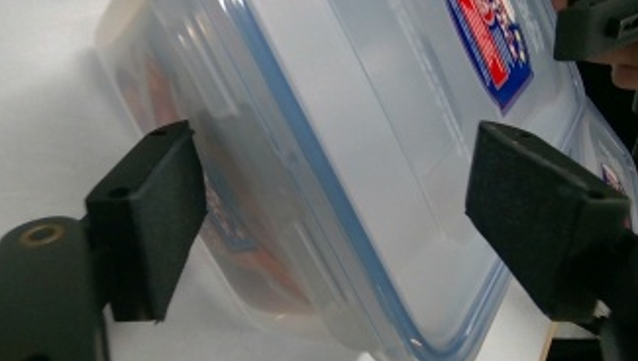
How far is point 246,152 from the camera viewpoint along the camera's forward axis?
0.286 ft

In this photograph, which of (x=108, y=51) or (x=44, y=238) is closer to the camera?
(x=44, y=238)

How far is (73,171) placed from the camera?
116 millimetres

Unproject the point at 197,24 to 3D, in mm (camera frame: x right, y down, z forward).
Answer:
(-22, -28, 76)

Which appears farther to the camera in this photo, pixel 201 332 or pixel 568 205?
pixel 201 332

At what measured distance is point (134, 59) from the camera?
0.102 metres

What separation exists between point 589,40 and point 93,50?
19.1cm

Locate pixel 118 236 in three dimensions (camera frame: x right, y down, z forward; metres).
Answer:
(-0.033, 0.009, 0.069)

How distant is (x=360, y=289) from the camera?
0.295 feet

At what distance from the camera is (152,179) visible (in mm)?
74

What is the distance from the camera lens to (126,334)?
0.114 metres

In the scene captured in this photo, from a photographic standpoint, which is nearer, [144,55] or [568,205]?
[568,205]

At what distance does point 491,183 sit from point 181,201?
67mm

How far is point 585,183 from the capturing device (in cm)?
7.4

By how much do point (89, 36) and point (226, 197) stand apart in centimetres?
7.4

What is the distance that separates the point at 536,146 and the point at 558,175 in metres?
0.013

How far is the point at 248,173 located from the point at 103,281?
0.035 m

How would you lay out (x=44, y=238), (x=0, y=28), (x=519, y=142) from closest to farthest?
(x=44, y=238) → (x=519, y=142) → (x=0, y=28)

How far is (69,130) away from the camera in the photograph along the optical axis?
118 mm

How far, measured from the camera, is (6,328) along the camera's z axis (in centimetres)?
5.0

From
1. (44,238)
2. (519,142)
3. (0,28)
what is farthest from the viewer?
(0,28)

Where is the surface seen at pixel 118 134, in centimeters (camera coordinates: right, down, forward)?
(-6.1, -1.4, 12.6)
